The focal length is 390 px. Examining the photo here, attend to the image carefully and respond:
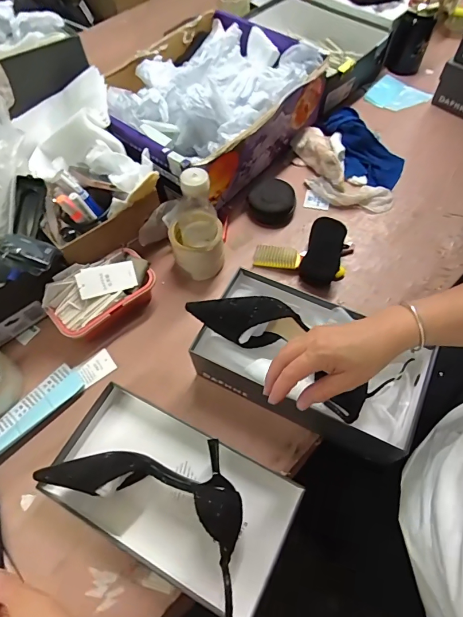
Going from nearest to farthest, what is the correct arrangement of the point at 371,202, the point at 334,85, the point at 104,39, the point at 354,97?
the point at 371,202 → the point at 334,85 → the point at 354,97 → the point at 104,39

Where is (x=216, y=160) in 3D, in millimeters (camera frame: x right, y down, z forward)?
(-25, -242, 639)

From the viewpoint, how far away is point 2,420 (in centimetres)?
58.3

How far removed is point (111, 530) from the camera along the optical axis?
0.502 meters

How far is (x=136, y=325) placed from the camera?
0.653 metres

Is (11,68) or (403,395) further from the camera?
(11,68)

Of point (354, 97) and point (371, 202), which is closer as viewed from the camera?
point (371, 202)

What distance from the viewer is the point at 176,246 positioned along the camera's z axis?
633 millimetres

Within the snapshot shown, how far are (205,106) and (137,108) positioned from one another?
138 millimetres

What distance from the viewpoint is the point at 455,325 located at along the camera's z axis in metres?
0.405

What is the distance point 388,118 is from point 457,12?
514 millimetres

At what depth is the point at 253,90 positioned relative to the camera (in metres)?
0.731

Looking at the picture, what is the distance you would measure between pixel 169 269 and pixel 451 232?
0.523 meters

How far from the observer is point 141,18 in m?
1.170

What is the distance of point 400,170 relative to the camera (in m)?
0.819

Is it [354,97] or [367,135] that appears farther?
[354,97]

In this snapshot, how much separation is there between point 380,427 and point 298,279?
0.273 meters

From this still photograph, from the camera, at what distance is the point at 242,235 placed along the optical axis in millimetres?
739

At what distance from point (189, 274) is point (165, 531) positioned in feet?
1.278

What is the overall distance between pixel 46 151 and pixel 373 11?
824mm

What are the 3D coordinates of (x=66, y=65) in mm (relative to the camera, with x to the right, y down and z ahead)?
(-303, -445, 718)

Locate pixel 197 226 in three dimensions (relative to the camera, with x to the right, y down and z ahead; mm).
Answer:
(-56, -138, 659)

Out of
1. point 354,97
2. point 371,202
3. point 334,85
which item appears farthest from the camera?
point 354,97
